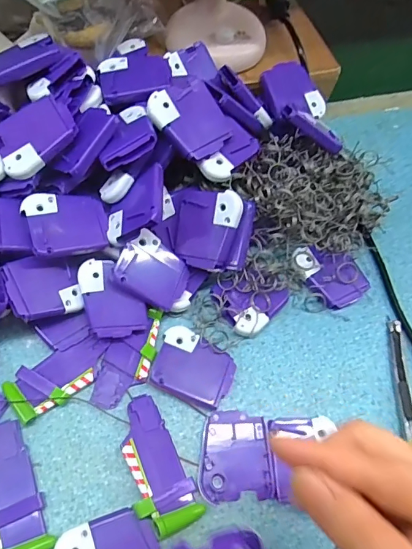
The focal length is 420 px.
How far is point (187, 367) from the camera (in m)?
0.332
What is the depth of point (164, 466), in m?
0.293
